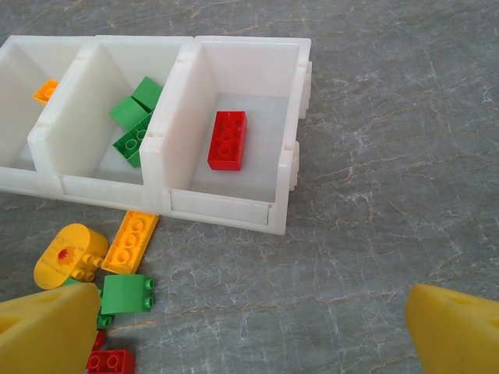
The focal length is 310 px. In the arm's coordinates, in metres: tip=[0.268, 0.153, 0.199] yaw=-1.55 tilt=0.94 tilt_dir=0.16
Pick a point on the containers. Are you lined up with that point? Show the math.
Containers: pixel (234, 47)
Where the gripper would land if lowered vertically: (292, 325)
Gap right in the picture ~ -0.040 m
Gap up in the picture ~ 0.254 m
Picture right, in the arm's axes = (cos(yaw), sin(yaw)) = (cos(-1.55), sin(-1.55)) = (0.021, -1.000)
Picture up, in the arm's axes = (-sin(yaw), cos(yaw)) = (1.000, 0.021)
Move = gap right * picture right + gap up * picture up = -0.040 * (0.021, -1.000) + 0.254 * (1.000, 0.021) = (0.253, 0.045) m
Goal = tip + move = (0.268, 0.153) + (0.253, 0.045) = (0.521, 0.198) m
Distance to move = sqrt(0.253**2 + 0.045**2) = 0.257 m
Lined up (within 0.02 m)? 0.257 >= 0.02, so no
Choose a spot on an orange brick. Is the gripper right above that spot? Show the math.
Orange brick: pixel (45, 90)
Where the gripper would land if lowered vertically: (292, 325)
Gap right in the picture ~ -0.278 m
Gap up in the picture ~ 0.255 m
Picture right, in the arm's axes = (cos(yaw), sin(yaw)) = (cos(-1.55), sin(-1.55)) = (0.021, -1.000)
Picture up, in the arm's axes = (-sin(yaw), cos(yaw)) = (1.000, 0.021)
Move = gap right * picture right + gap up * picture up = -0.278 * (0.021, -1.000) + 0.255 * (1.000, 0.021) = (0.249, 0.283) m
Goal = tip + move = (0.268, 0.153) + (0.249, 0.283) = (0.517, 0.436) m
Distance to move = sqrt(0.249**2 + 0.283**2) = 0.377 m
Lined up (within 0.02 m)? 0.377 >= 0.02, so no
